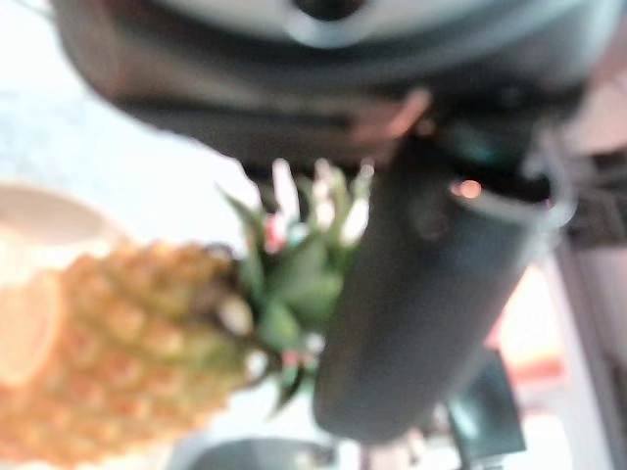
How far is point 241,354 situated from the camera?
103 mm

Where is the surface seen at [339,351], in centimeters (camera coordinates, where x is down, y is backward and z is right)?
(2.5, -7.3, 0.3)

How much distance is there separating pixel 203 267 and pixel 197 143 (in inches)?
1.99

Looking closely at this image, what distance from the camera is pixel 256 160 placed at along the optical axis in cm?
7.4

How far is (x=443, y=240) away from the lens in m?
0.050

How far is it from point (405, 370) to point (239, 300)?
6.1 cm

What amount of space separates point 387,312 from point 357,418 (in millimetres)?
37

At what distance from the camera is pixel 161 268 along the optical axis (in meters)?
0.102

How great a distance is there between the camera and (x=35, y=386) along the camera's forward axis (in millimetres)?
93

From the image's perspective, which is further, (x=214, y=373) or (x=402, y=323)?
(x=214, y=373)

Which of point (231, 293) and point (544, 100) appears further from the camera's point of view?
point (231, 293)

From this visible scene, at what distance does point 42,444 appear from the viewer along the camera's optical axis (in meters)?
0.095

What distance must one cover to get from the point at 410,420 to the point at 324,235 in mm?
60

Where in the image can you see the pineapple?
(118,361)

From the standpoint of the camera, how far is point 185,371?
9.9 cm

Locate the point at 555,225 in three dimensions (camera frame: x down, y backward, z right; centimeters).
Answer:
(-0.4, -4.8, 3.7)

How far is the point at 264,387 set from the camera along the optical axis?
10.7cm
